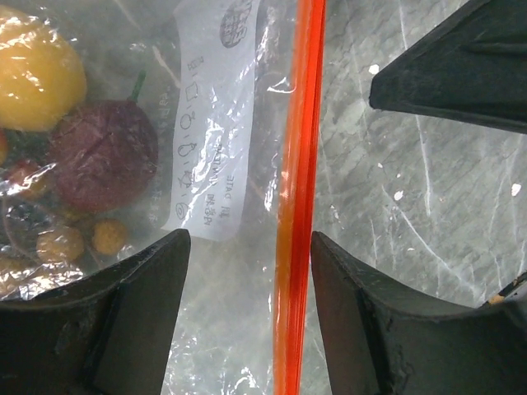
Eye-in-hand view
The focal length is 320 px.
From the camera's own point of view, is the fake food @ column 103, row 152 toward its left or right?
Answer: left
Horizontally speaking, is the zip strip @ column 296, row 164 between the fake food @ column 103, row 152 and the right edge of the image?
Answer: yes
